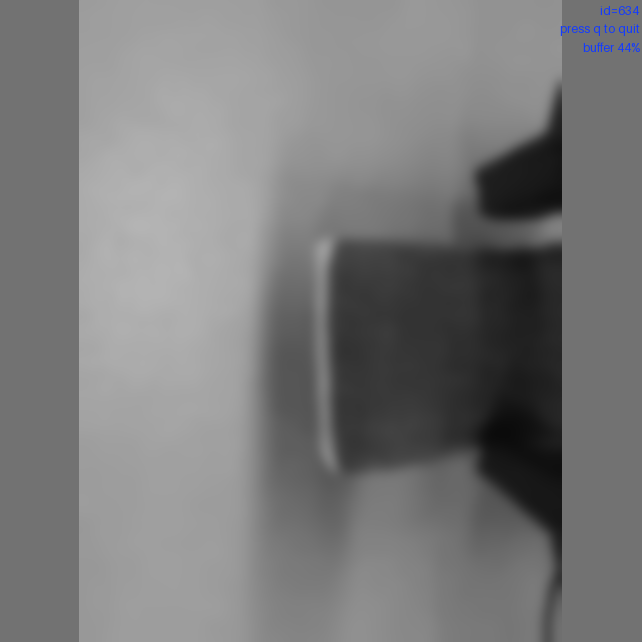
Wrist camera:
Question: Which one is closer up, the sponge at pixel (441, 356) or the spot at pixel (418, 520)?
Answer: The sponge at pixel (441, 356)

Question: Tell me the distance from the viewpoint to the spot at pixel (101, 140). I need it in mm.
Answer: Around 153 mm

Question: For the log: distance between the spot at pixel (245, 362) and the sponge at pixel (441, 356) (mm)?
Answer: Around 61 mm

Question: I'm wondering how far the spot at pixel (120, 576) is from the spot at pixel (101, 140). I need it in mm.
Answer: Around 133 mm

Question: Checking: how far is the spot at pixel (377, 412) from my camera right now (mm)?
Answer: Around 138 mm

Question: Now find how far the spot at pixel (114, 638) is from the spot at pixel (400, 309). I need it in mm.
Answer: Around 130 mm

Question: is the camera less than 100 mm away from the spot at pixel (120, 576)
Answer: No

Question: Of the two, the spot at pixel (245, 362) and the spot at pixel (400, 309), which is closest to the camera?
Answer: The spot at pixel (400, 309)

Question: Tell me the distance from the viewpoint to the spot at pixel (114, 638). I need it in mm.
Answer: Around 155 mm

